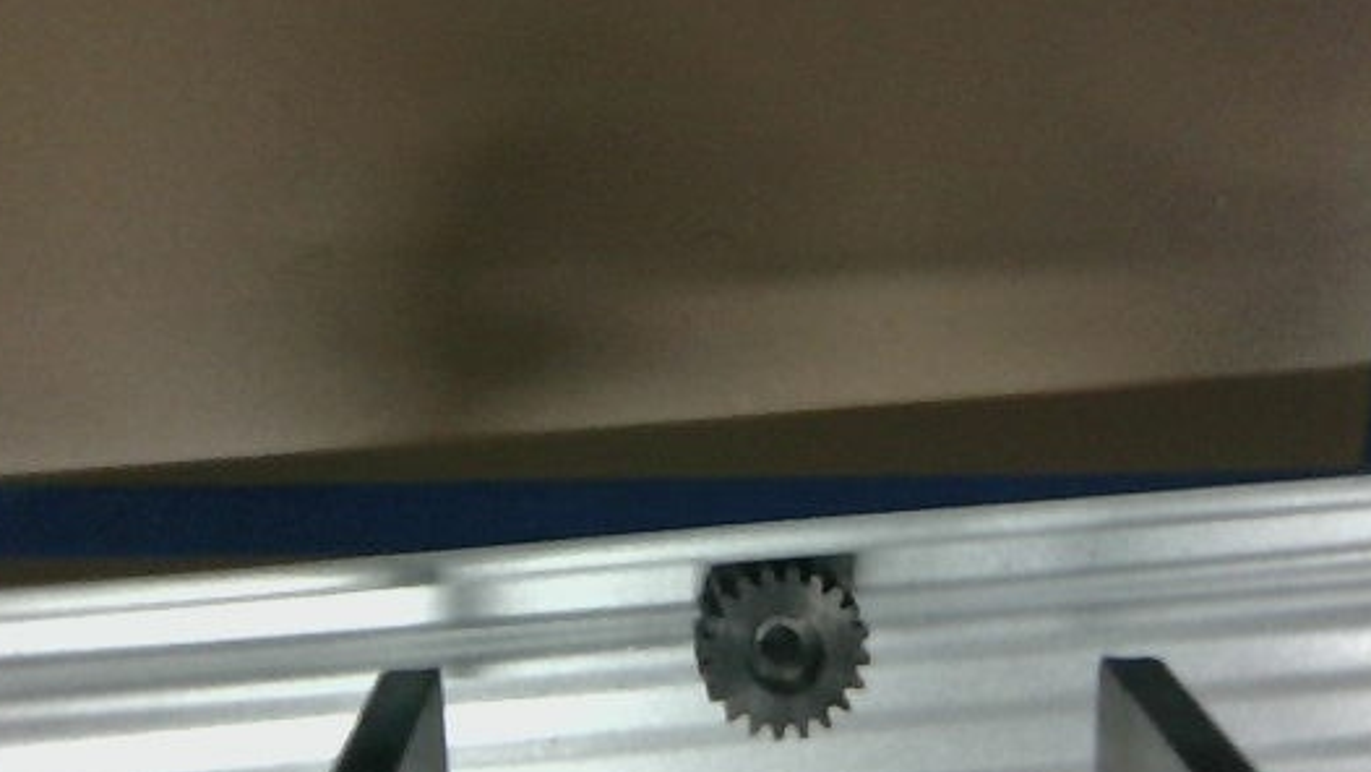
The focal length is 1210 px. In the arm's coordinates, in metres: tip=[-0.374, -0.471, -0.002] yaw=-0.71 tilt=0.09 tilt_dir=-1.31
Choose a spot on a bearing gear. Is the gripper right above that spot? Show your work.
Bearing gear: at (778, 635)
Spot straight below the gripper: (764, 705)
Gap right in the picture ≈ 0.002 m
Gap up in the picture ≈ 0.013 m
Picture right, in the arm's axes = (cos(yaw), sin(yaw)) = (cos(-0.71), sin(-0.71)) = (0.758, -0.652)
Picture up, in the arm's axes = (-sin(yaw), cos(yaw)) = (0.652, 0.758)
Move = gap right × picture right + gap up × picture up = 0.002 × (0.758, -0.652) + 0.013 × (0.652, 0.758) = (0.010, 0.009) m
New position = tip + move = (-0.374, -0.471) + (0.010, 0.009) = (-0.364, -0.462) m
Length of the move = √(0.010² + 0.009²) = 0.013 m
Lined up (within 0.02 m)? 0.013 < 0.02, so yes
